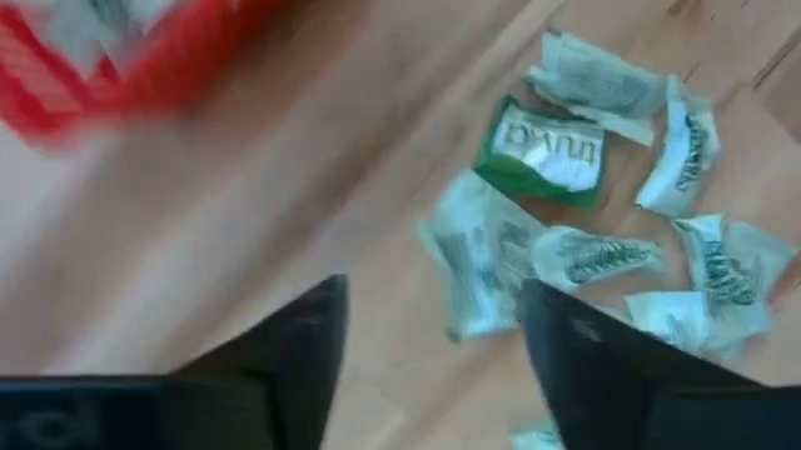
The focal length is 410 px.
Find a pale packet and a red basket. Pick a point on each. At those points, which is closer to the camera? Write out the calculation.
Pale packet: pixel (607, 89), depth ≈ 17.2 cm
Red basket: pixel (54, 101), depth ≈ 12.4 cm
Comparison: 12.4 < 17.2
Closer to the camera: red basket
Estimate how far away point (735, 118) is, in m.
0.177
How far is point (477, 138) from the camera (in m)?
0.173
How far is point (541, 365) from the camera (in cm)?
9.4
